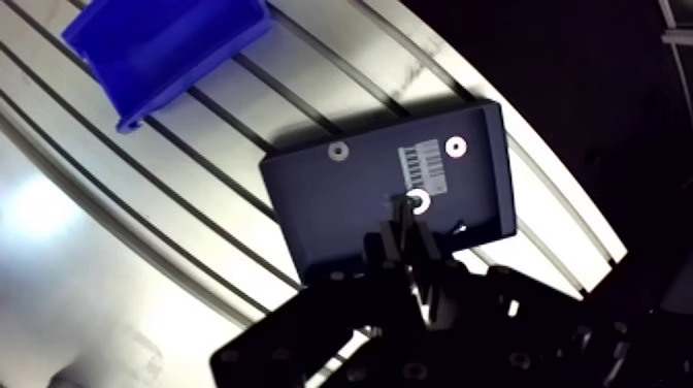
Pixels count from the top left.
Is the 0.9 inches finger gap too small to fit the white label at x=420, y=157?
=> yes
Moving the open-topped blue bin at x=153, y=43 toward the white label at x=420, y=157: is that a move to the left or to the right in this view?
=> right
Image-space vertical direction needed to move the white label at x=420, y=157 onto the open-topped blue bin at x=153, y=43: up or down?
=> up
